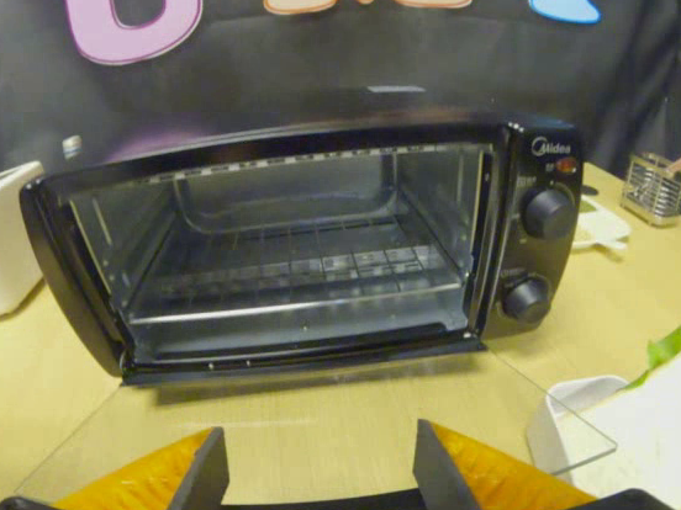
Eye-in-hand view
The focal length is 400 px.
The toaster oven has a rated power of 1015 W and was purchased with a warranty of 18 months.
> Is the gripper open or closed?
The gripper is open.
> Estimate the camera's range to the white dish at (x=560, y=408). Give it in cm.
Approx. 20.1 cm
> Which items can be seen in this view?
Toaster oven, wire rack, control knobs, white containers, metal wire basket, tabletop, gripper fingers
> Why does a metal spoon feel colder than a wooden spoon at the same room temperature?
Metal conducts heat away from the hand faster than wood does.
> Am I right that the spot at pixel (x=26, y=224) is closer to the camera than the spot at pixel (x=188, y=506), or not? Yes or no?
No
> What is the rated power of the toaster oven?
1015 W
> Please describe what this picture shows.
A black toaster oven with its glass door lowered stands on a light yellowish tabletop in front of a dark backdrop, with a gripper's fingers visible at the bottom edge.
